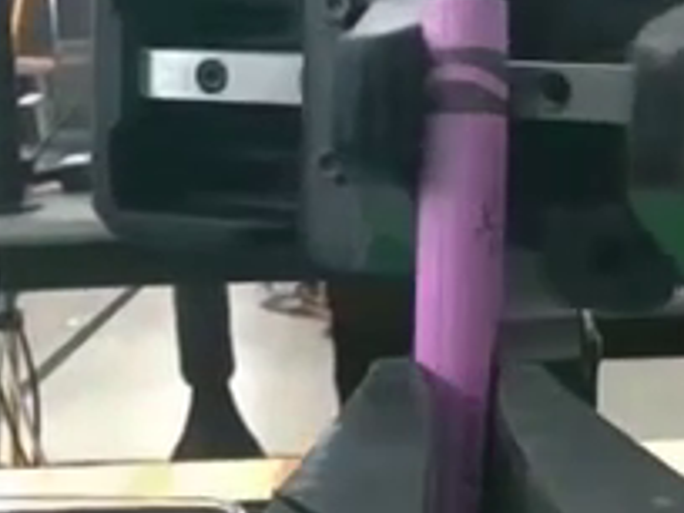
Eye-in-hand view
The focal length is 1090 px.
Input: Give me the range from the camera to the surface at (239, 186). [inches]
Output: 7.9 in
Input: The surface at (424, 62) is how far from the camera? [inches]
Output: 4.1 in
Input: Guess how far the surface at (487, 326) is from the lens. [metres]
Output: 0.102 m
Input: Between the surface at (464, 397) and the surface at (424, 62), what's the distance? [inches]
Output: 1.3 in
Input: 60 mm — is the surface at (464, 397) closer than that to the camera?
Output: no
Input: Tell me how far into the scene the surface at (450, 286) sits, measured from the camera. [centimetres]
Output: 10.2 cm
